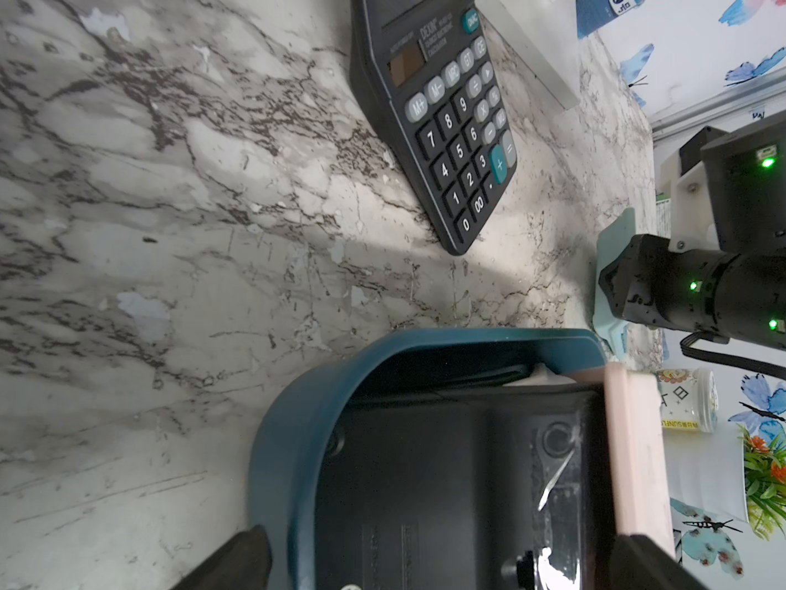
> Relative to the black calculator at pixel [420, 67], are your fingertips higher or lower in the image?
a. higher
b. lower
b
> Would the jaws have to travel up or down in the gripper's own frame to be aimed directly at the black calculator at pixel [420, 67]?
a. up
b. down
a
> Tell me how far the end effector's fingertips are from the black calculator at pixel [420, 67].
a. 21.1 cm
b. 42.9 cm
a
